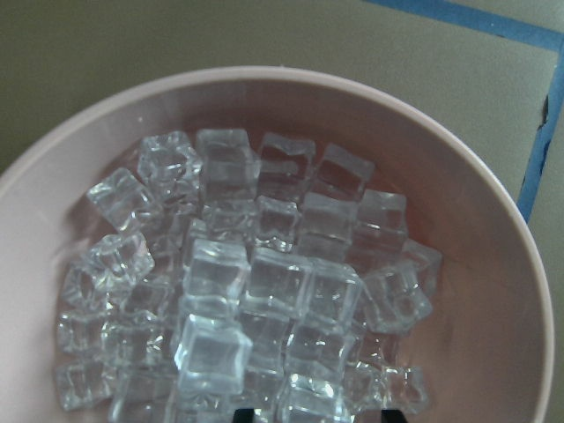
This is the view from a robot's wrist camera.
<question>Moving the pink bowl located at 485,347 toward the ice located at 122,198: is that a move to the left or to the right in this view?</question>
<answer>left</answer>
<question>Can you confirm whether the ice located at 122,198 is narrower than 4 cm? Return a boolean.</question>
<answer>true</answer>
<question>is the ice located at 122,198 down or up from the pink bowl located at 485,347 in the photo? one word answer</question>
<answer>up</answer>
